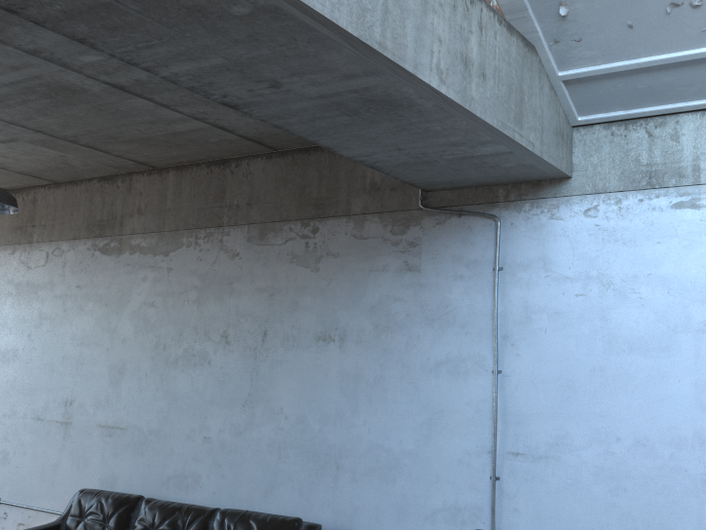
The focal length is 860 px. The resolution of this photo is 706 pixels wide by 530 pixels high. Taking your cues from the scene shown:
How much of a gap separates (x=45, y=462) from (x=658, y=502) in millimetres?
5629

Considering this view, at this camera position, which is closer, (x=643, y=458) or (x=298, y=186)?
(x=643, y=458)

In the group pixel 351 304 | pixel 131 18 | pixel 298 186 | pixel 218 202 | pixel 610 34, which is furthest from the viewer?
pixel 218 202

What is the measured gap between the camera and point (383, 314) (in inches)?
250

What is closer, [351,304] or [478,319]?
[478,319]

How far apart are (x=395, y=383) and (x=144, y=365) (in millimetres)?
2564

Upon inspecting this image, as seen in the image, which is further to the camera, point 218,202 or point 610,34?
point 218,202

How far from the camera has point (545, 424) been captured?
5575 mm

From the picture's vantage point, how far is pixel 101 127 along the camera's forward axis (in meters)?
6.64

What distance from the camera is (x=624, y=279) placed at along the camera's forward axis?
5.42 metres

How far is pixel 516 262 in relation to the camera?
19.1ft

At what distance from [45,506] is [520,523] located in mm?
4715

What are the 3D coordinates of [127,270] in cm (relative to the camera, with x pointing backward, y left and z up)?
(-792, 206, -5)

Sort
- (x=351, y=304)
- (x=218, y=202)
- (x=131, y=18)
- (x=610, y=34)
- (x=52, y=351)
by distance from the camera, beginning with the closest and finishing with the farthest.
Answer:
1. (x=131, y=18)
2. (x=610, y=34)
3. (x=351, y=304)
4. (x=218, y=202)
5. (x=52, y=351)

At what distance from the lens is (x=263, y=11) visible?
10.9 feet

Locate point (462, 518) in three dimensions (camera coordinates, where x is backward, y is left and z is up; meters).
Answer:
(-5.80, -0.73, -1.70)

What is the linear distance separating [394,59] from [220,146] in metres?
3.52

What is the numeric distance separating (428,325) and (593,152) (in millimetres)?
1641

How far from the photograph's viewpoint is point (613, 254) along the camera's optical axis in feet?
18.0

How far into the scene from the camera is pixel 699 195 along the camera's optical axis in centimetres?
524

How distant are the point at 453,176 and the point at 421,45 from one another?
6.24ft

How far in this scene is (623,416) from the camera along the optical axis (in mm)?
5311

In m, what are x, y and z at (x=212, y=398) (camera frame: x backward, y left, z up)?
(-7.15, 1.16, -1.10)
